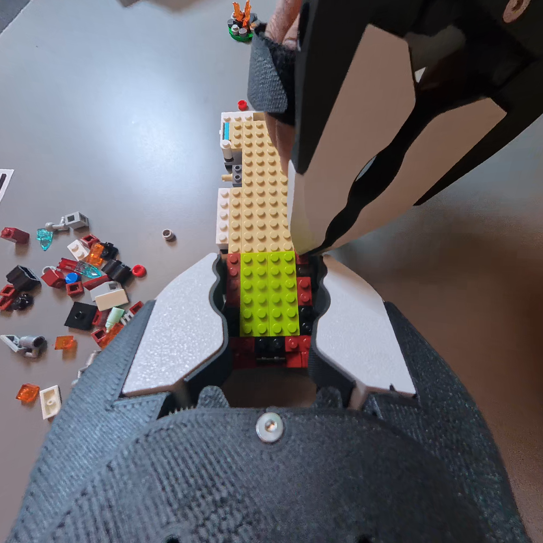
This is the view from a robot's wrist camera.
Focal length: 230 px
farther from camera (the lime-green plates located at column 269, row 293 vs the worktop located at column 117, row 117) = worktop
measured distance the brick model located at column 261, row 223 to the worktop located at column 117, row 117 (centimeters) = 17
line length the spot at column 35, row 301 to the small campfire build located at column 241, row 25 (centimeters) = 30
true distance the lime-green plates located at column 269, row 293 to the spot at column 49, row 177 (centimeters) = 20
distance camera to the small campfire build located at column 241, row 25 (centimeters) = 22
